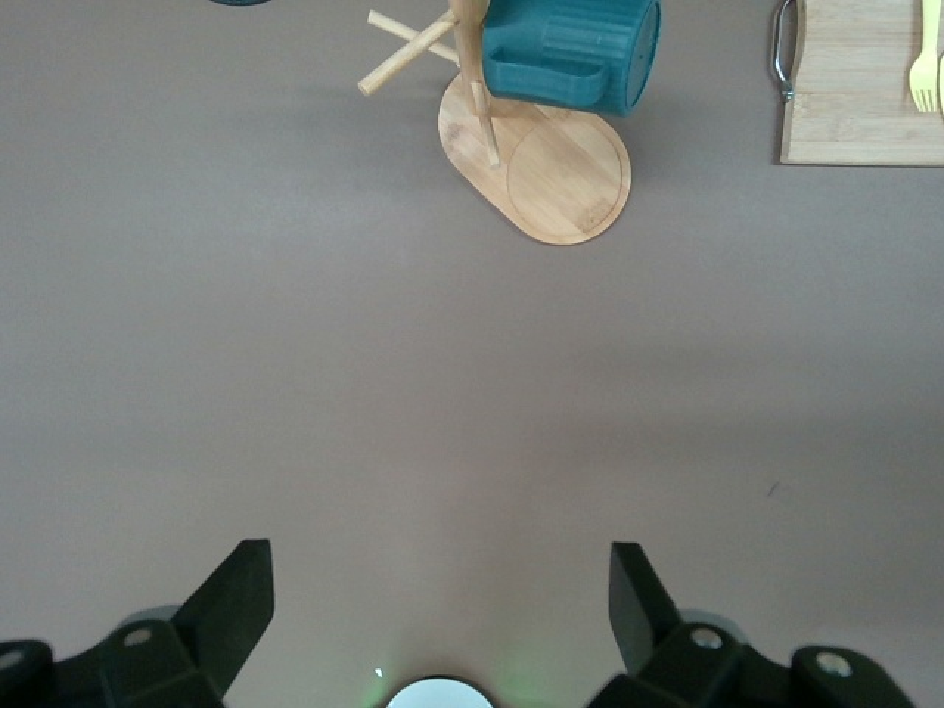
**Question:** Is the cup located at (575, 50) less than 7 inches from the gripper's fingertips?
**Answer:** No.

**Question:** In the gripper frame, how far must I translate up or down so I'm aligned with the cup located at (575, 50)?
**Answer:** 9.2 inches up.

